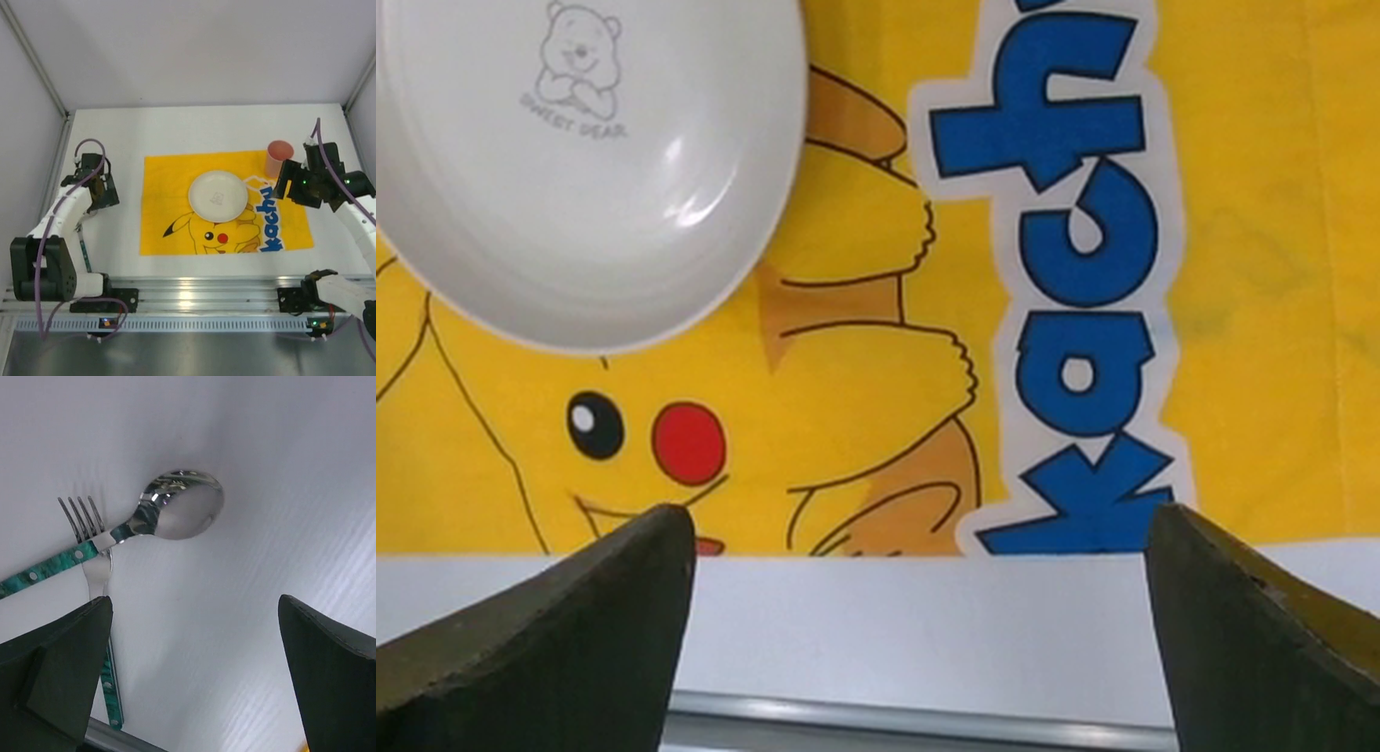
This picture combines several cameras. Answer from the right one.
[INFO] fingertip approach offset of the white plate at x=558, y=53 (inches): 8.9
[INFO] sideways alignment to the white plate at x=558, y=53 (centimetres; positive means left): +13.1
